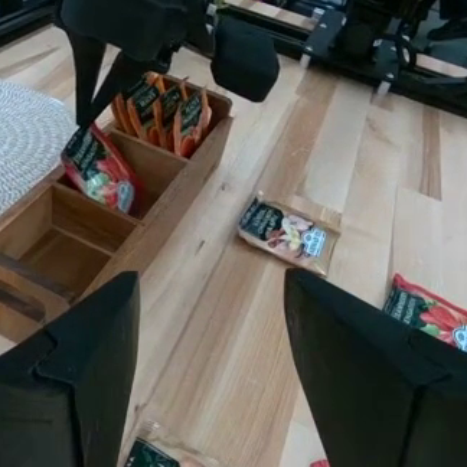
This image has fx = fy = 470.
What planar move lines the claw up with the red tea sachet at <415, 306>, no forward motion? Right by 16.6 cm and down by 12.5 cm
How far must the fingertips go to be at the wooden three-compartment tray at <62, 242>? 22.7 cm
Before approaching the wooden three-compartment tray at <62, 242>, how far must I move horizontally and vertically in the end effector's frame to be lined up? Left by 8.6 cm and down by 7.4 cm
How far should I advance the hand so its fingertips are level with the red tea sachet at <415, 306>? 19.9 cm
